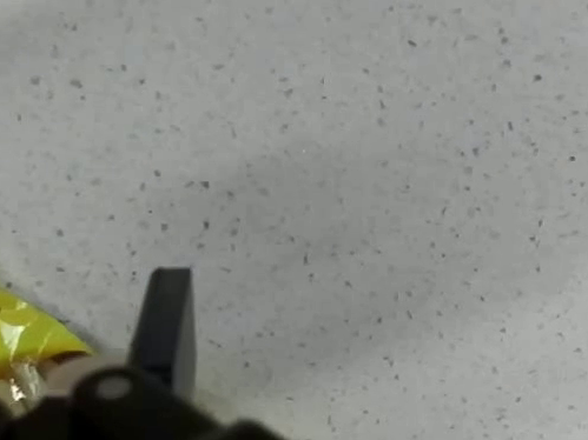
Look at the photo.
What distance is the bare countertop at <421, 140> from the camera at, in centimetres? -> 28.4 centimetres
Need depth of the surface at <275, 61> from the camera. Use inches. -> 10.5 inches
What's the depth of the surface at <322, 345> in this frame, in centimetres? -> 31.0 centimetres
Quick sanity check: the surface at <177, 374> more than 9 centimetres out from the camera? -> Yes
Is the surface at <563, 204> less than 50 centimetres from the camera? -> Yes
